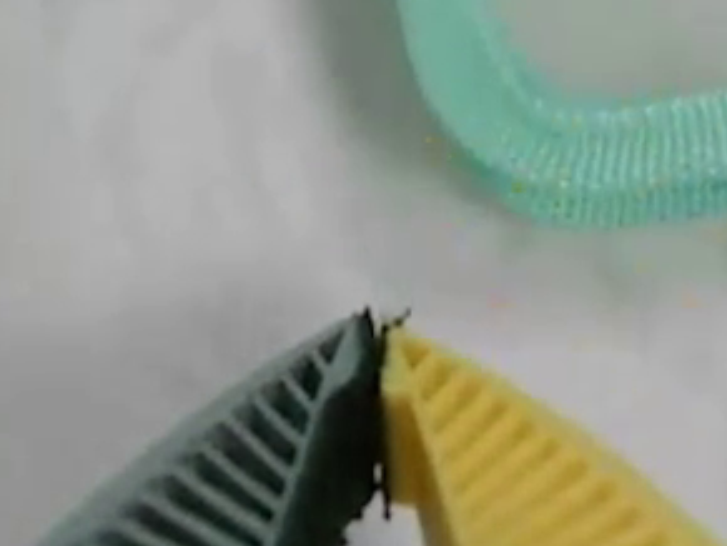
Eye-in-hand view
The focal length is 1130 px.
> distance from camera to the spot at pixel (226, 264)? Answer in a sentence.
The estimated depth of the spot at pixel (226, 264) from the camera is 14.9 centimetres.
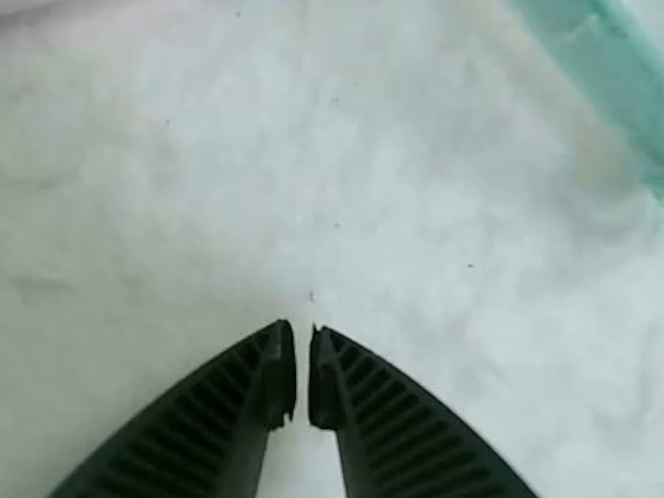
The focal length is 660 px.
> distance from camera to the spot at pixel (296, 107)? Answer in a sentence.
The estimated depth of the spot at pixel (296, 107) from the camera is 15.0 centimetres.
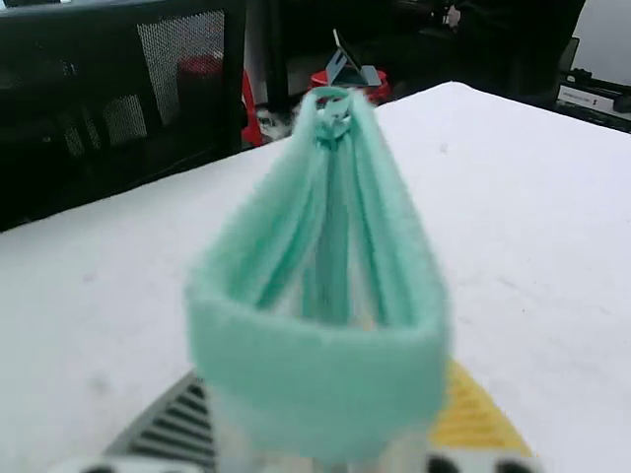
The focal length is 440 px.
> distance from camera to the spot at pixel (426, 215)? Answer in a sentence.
The estimated depth of the spot at pixel (426, 215) from the camera is 43.2 centimetres.
